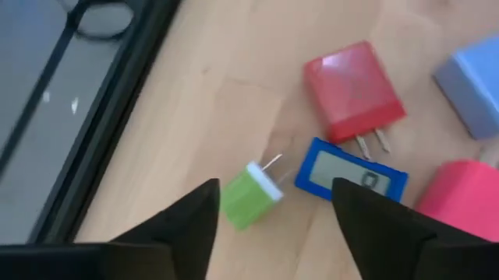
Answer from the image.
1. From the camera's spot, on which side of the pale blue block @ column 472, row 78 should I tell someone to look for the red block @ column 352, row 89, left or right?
left
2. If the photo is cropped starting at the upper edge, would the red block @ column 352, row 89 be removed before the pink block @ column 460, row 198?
yes
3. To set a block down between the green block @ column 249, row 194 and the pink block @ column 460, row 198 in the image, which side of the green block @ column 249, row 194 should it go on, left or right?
right
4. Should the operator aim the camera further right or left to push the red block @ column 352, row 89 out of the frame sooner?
left
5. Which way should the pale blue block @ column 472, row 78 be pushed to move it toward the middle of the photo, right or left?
left
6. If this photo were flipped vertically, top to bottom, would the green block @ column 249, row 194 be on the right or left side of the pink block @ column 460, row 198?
left
